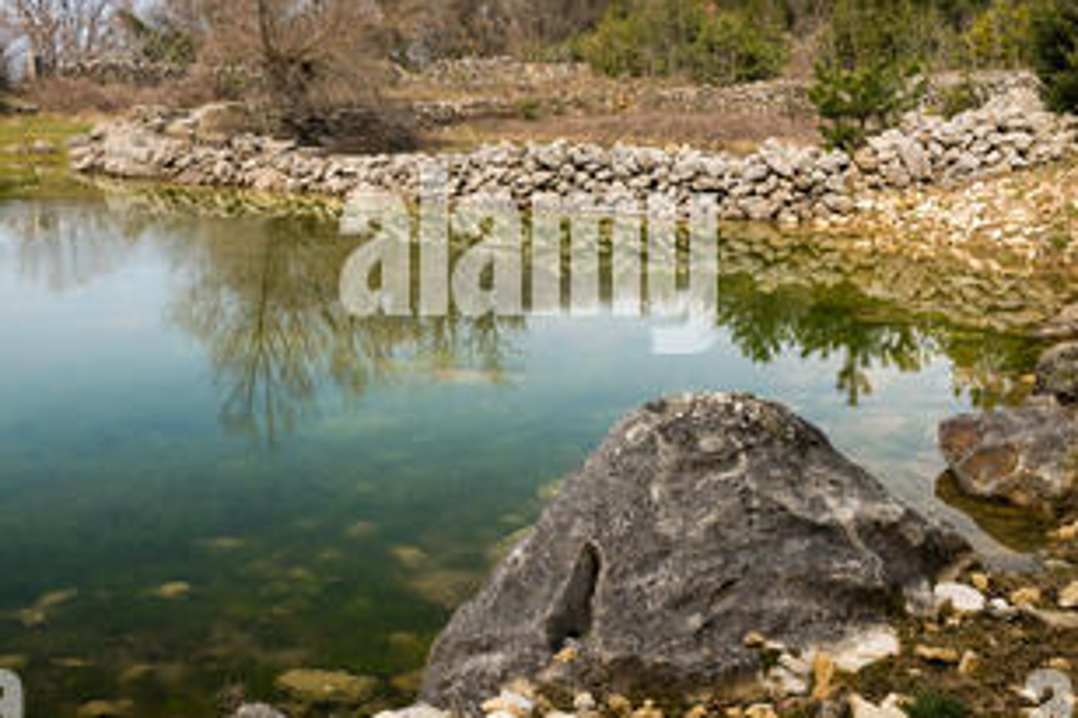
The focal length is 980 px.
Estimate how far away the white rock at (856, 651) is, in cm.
327.1
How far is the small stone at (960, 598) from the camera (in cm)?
360.9
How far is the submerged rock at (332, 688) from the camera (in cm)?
352.7
